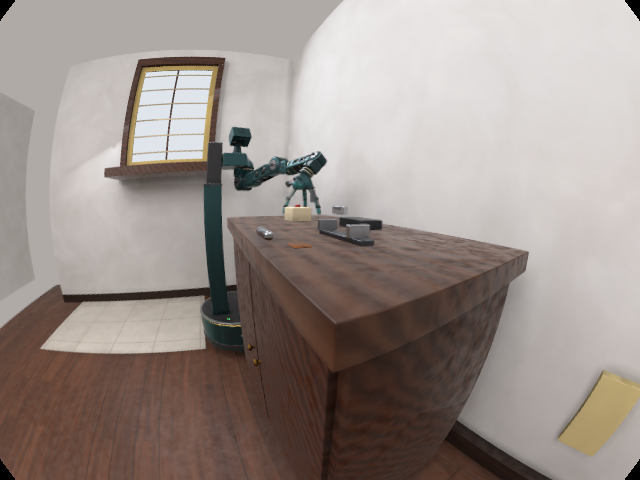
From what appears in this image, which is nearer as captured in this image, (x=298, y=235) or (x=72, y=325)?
(x=298, y=235)

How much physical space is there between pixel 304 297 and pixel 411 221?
2.807 ft

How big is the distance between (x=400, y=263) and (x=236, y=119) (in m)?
2.297

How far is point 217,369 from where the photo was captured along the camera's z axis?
1.137 meters

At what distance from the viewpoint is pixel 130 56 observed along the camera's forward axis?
51.25 inches

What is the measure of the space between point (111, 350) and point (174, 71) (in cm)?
250.1

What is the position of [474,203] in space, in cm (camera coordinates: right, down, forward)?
(52.8, -12.5, 67.2)

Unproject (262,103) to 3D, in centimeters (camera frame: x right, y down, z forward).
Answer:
(-59.7, -141.6, 209.1)

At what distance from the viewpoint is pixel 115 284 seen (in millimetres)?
1692

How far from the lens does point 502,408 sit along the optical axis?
501mm

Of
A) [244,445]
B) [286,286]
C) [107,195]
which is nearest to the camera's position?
[286,286]

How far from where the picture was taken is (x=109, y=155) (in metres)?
1.486

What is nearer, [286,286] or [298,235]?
[286,286]

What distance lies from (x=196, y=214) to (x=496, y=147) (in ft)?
7.457

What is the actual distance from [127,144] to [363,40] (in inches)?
83.84

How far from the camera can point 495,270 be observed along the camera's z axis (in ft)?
0.952

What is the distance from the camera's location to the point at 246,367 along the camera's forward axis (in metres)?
1.195

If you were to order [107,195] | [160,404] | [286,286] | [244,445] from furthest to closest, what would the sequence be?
[107,195] → [160,404] → [244,445] → [286,286]

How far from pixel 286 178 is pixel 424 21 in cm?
192.7

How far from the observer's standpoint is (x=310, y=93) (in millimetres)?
1756

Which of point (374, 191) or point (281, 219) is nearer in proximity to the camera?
point (281, 219)

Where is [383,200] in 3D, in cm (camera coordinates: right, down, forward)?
(31.1, -19.3, 110.4)

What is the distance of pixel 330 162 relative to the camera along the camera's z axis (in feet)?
5.059
